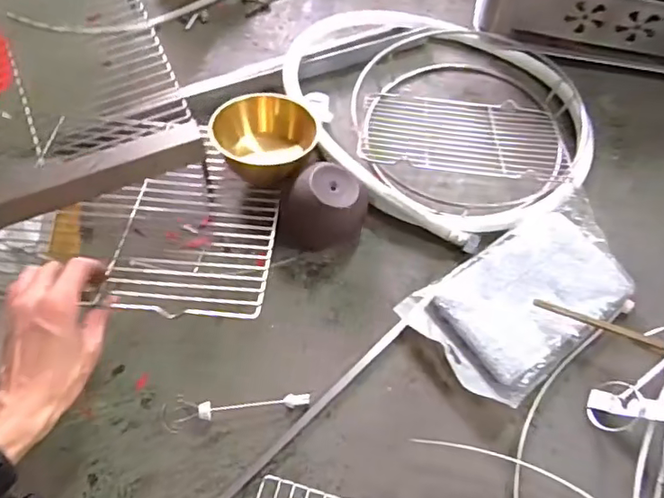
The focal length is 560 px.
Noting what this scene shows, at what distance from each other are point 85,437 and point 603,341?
0.550m

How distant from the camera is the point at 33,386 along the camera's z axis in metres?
0.442

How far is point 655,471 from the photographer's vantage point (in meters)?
0.536

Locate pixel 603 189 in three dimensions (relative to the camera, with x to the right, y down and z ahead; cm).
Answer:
(34.2, -7.6, 70.1)

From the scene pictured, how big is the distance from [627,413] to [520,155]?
1.028ft

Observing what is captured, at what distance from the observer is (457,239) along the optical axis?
642 mm

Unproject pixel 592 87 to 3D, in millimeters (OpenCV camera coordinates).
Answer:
(366, -227, 780)

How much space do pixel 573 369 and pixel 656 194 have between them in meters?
0.269

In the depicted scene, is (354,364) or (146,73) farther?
(146,73)

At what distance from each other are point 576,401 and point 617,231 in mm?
224

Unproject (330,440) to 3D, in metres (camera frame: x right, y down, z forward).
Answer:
(-0.001, 0.194, 0.560)

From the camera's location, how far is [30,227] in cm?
66.0

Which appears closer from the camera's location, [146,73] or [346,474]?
[346,474]

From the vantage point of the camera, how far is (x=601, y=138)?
0.729 metres

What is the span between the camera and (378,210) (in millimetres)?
683

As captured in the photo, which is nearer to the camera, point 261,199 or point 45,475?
point 45,475

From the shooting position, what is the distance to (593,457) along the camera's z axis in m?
0.541

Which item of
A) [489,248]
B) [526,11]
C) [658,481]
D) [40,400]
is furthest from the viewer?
[526,11]

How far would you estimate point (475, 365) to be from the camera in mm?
578

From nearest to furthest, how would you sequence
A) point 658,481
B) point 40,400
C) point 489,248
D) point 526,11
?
point 40,400, point 658,481, point 489,248, point 526,11

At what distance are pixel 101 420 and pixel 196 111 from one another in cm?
41.2

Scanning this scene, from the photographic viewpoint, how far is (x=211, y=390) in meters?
0.582

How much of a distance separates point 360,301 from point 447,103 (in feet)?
1.010
